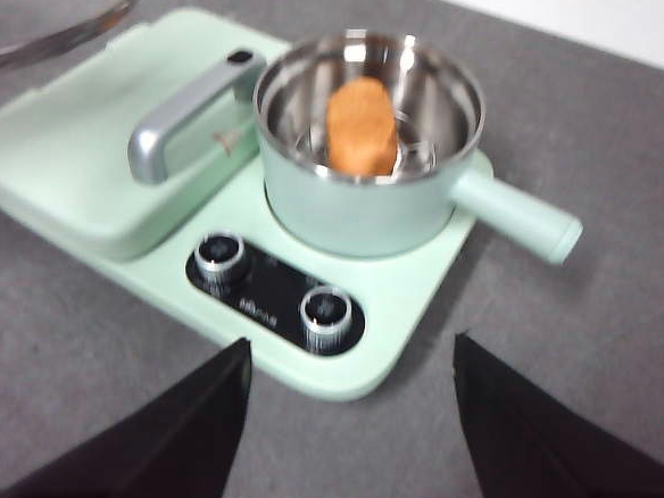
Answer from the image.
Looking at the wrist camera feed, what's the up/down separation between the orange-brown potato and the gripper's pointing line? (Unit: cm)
2.2 centimetres up
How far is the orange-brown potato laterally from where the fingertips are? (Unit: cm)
0.6 centimetres to the right
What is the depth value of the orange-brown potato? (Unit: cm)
~34.3 centimetres
